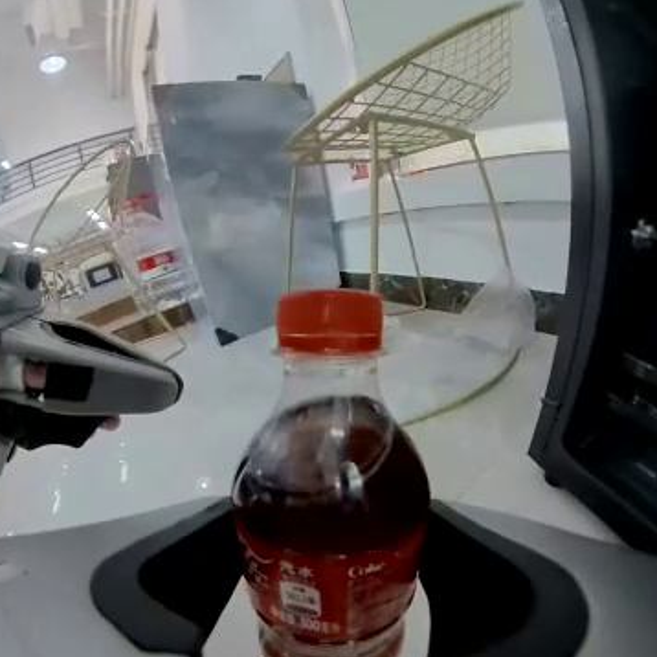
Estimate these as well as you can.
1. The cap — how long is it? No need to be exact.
approx. 34 millimeters
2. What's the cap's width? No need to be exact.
approx. 19 millimeters
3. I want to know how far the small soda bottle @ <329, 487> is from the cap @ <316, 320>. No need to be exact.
approx. 49 millimeters
